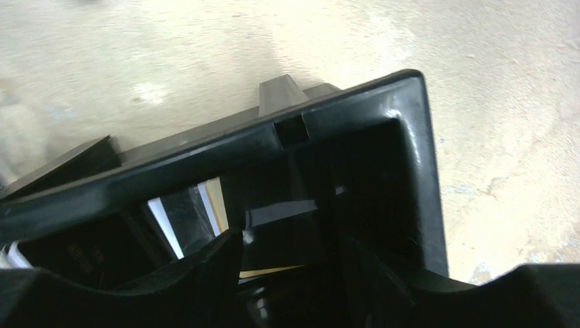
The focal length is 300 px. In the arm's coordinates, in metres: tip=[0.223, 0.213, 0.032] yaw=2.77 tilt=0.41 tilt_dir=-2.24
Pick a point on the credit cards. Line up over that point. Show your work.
Credit cards: at (165, 219)
Where the gripper would land: (286, 222)
Error right in the image: about -0.062 m
Error up in the image: about 0.006 m
Image right, in the arm's axes = (cos(yaw), sin(yaw)) = (cos(2.77), sin(2.77)) = (-0.932, 0.363)
Image up, in the arm's axes = (-sin(yaw), cos(yaw)) = (-0.363, -0.932)
Move = error right * image right + error up * image up = -0.062 * (-0.932, 0.363) + 0.006 * (-0.363, -0.932) = (0.056, -0.028) m
New position = tip + move = (0.223, 0.213) + (0.056, -0.028) = (0.279, 0.185) m
Length of the move = sqrt(0.056^2 + (-0.028)^2) = 0.063 m
Lined up before moving (within 0.02 m)? 0.063 >= 0.02, so no
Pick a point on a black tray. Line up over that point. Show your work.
Black tray: at (328, 108)
Where the gripper would land: (286, 222)
Error right in the image: about 0.003 m
Error up in the image: about 0.072 m
Image right, in the arm's axes = (cos(yaw), sin(yaw)) = (cos(2.77), sin(2.77)) = (-0.932, 0.363)
Image up, in the arm's axes = (-sin(yaw), cos(yaw)) = (-0.363, -0.932)
Move = error right * image right + error up * image up = 0.003 * (-0.932, 0.363) + 0.072 * (-0.363, -0.932) = (-0.029, -0.066) m
New position = tip + move = (0.223, 0.213) + (-0.029, -0.066) = (0.194, 0.147) m
Length of the move = sqrt((-0.029)^2 + (-0.066)^2) = 0.072 m
Lined up before moving (within 0.02 m)? 0.072 >= 0.02, so no
